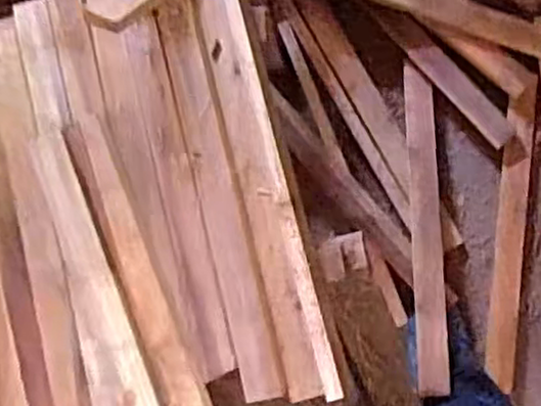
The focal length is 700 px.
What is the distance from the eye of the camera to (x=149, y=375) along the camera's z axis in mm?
874

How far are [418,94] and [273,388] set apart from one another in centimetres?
48.5

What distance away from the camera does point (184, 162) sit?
87.7 centimetres

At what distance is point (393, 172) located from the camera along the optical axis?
106.1cm

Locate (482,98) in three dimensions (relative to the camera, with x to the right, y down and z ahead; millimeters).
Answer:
(328, -160, 1043)

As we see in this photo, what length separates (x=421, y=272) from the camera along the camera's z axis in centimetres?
102.8

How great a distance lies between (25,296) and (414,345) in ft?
1.645

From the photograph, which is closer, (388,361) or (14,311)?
(14,311)

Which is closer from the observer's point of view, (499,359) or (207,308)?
(207,308)

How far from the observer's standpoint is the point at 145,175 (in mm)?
883

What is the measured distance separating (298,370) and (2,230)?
0.379m

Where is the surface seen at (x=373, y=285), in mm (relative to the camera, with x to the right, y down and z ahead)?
(166, 129, 1108)

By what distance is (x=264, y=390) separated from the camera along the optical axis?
85.0cm

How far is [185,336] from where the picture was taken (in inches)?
34.10

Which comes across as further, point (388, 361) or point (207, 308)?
point (388, 361)

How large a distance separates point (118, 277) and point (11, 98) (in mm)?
251

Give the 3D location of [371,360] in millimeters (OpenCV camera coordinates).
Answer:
(165, 245, 1126)

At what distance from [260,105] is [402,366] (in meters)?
0.510

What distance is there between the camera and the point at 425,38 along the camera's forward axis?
106.1 centimetres

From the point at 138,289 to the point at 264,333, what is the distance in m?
0.147

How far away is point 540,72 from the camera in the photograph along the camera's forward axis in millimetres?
1019
